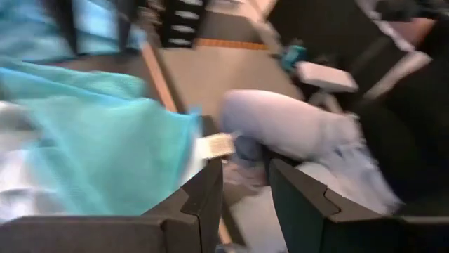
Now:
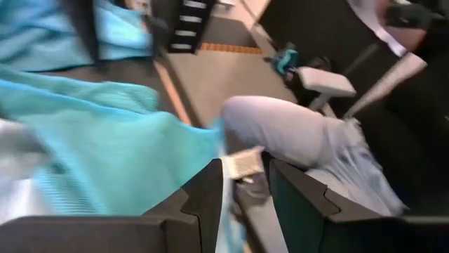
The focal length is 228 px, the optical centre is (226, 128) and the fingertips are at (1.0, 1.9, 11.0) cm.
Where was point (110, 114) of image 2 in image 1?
[96, 99]
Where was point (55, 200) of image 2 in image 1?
[43, 171]
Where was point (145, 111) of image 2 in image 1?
[129, 97]
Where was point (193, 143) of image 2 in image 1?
[172, 126]
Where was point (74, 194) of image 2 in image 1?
[60, 166]
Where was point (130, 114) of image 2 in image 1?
[115, 100]
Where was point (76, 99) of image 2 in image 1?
[64, 85]
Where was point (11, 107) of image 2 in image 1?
[10, 91]
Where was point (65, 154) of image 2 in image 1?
[54, 133]
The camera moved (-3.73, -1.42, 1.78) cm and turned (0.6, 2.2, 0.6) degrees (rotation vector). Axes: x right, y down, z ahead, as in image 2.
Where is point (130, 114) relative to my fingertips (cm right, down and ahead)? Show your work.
Match in image 1: (115, 100)
Lens distortion: small
Corrected for the turn = (115, 100) rotated by (-0.6, -2.2, -0.6) degrees = (104, 103)
Shift in x = 104 - 130 = -26 px
Pixels from centre = 104 - 226 = -122 px
Depth = (focal length × move right - pixels from centre × move ahead) / shift = (228 × (-3.73) - (-122) × 1.78) / (-26) = (-850.44 - (-217.16)) / (-26) = -633.28 / (-26) = 24.4 cm
Right of the camera = (x - centre x) × depth / focal length = (130 - 226) × 24.4 / 228 = -10.3 cm
Down from the camera = (y - centre y) × depth / focal length = (114 - 128) × 24.4 / 228 = -1.5 cm
From the fingertips = (right, down, depth) - fingertips = (-10.3, -1.5, 24.4) - (1.0, 1.9, 11.0) = (-11.3, -3.4, 13.4) cm
Would the fingertips close on that exact spot? no
